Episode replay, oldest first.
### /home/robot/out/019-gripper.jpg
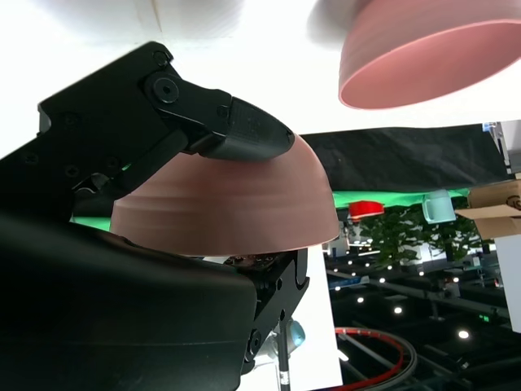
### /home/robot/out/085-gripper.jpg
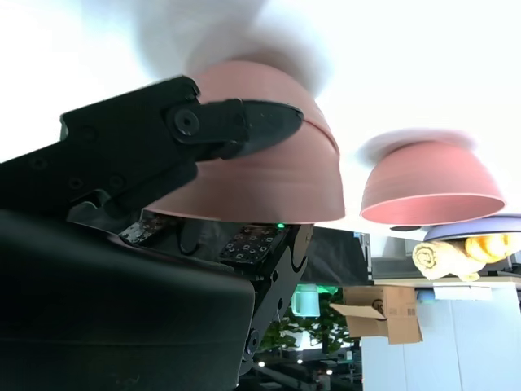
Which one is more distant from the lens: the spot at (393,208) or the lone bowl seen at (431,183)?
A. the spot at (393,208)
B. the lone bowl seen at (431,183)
A
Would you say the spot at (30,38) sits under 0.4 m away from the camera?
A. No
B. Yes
B
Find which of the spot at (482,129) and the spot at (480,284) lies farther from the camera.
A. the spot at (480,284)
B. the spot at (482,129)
A
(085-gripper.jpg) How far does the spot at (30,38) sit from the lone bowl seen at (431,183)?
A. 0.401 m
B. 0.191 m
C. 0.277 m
C
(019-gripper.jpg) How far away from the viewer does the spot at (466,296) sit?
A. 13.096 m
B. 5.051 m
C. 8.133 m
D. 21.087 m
B
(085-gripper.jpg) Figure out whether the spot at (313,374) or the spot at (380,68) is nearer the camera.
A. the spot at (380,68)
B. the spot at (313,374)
A
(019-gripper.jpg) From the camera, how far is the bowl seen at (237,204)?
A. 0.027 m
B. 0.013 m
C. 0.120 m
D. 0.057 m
C
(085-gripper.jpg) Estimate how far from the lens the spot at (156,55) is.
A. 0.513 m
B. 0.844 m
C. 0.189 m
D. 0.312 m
C
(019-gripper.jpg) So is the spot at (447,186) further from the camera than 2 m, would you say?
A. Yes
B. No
B
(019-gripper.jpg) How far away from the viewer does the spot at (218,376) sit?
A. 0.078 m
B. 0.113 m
A
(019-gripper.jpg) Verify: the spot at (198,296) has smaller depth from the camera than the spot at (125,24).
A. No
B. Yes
B
